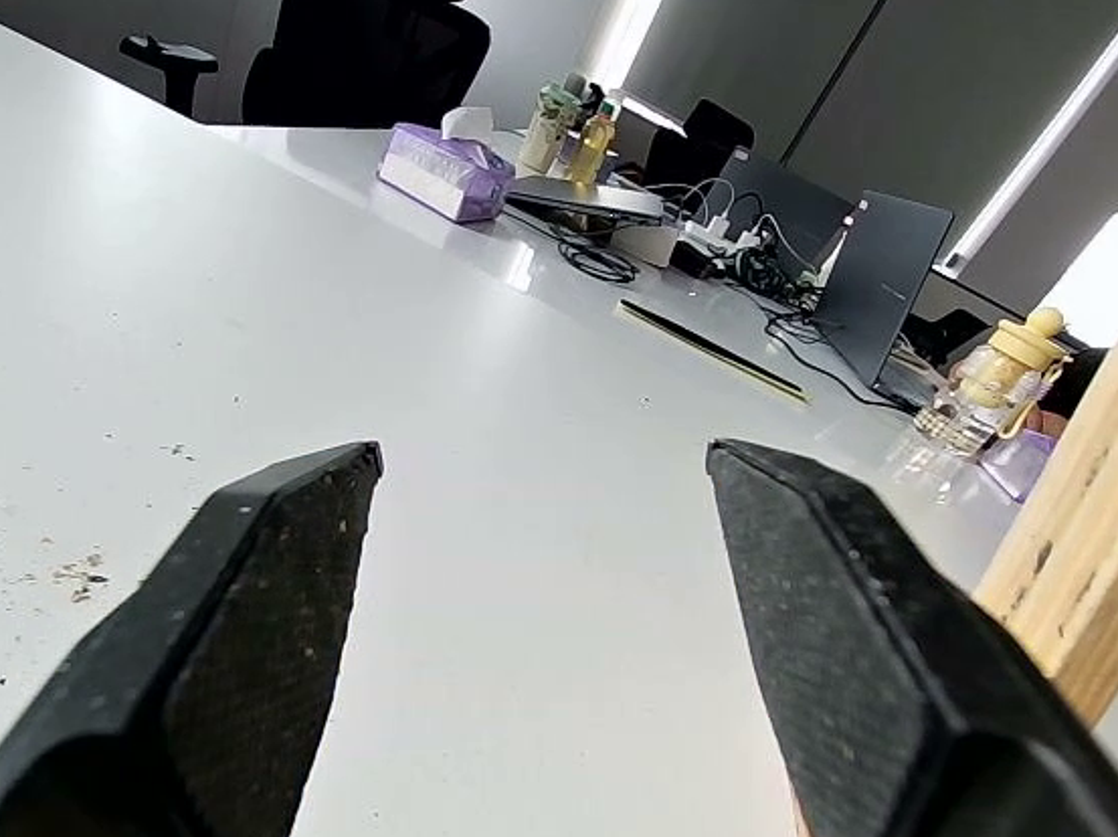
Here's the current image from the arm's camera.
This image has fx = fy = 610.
Input: What's the bottle at <1007, 373>'s width? Give it in mm.
Output: Best guess: 84 millimeters.
Input: Give me the depth of the bottle at <1007, 373>. Give it in mm.
Output: Somewhere near 686 millimeters.
